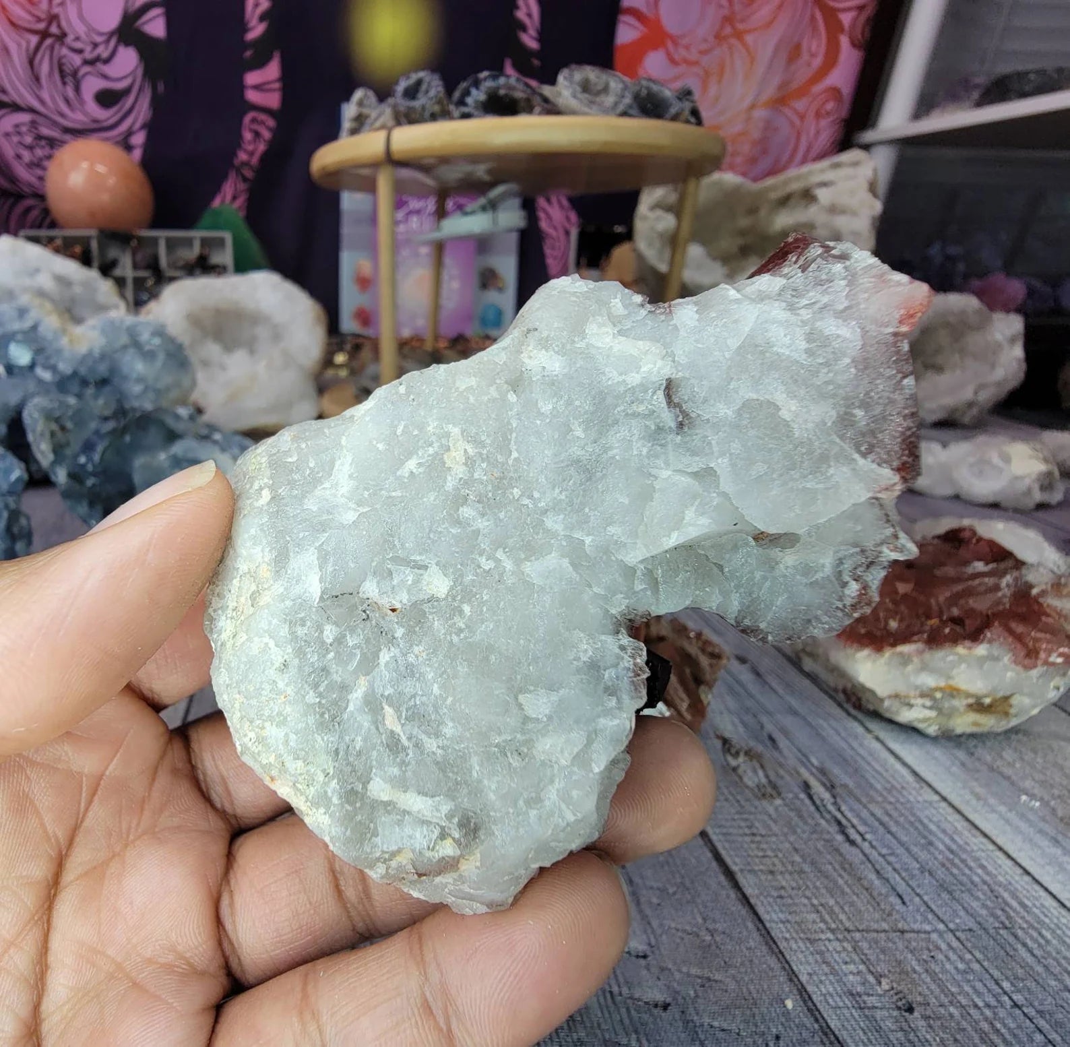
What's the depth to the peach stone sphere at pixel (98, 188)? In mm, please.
793 millimeters
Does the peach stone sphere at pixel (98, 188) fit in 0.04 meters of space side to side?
no
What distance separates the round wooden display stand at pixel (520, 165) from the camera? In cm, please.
65.2 centimeters
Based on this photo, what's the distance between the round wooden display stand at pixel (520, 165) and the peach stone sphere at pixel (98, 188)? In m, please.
0.341 meters
